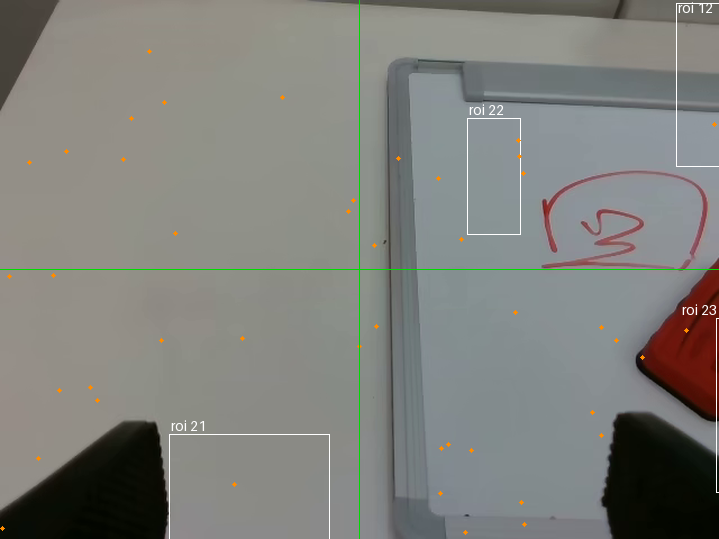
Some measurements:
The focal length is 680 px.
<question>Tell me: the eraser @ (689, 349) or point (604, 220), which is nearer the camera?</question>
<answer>The nearer one is the eraser @ (689, 349).</answer>
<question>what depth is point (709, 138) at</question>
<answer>0.546 meters.</answer>
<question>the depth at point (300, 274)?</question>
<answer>0.445 meters, roughly.</answer>
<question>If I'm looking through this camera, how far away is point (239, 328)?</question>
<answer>Roughly 0.417 meters from the viewpoint.</answer>
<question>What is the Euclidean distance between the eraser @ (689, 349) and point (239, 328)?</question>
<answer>0.266 meters or so.</answer>
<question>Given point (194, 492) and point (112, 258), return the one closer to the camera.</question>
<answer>Point (194, 492) is closest.</answer>
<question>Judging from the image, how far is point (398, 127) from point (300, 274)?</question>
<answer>Roughly 0.162 meters in a straight line.</answer>
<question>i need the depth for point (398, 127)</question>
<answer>Approximately 0.536 meters.</answer>
